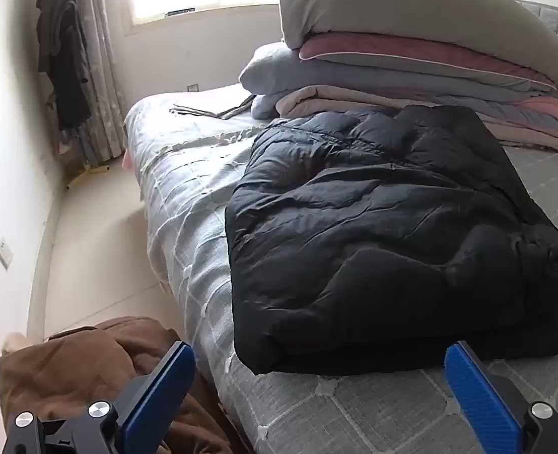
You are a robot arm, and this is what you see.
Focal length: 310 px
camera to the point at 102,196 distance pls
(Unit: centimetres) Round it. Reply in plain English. In this image, the depth of the point at 102,196 is roughly 160 cm.
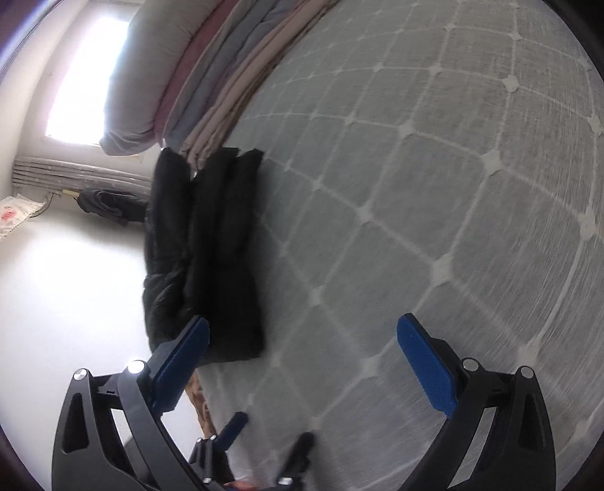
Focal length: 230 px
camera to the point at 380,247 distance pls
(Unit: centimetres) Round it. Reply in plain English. In this image, the depth of the point at 380,247 is roughly 15 cm.
